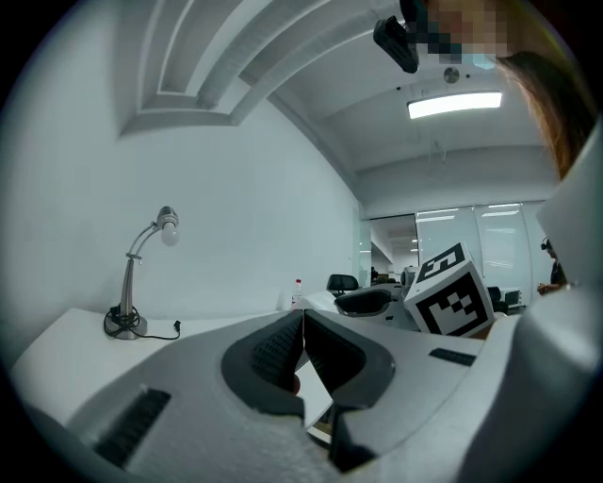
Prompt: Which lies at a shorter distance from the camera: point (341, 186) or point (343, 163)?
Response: point (341, 186)

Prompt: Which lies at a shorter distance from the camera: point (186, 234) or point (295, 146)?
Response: point (186, 234)

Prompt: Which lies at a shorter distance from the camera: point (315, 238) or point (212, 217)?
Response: point (212, 217)

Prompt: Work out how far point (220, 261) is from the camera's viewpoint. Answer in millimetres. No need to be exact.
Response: 644

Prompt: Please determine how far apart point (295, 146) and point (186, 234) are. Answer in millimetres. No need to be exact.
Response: 1113

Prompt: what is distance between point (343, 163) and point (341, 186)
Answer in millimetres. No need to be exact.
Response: 866

